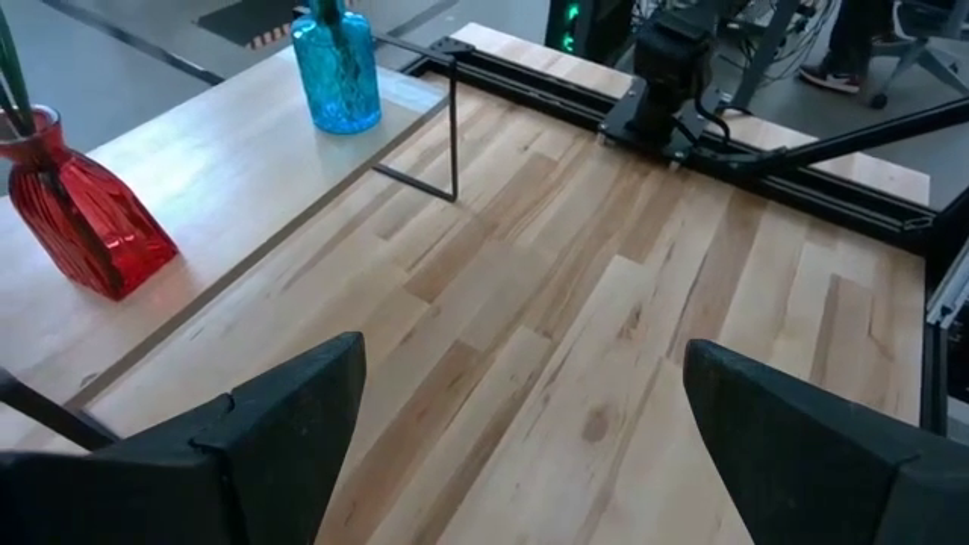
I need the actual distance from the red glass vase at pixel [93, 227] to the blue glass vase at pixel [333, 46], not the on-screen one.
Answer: 21.6 centimeters.
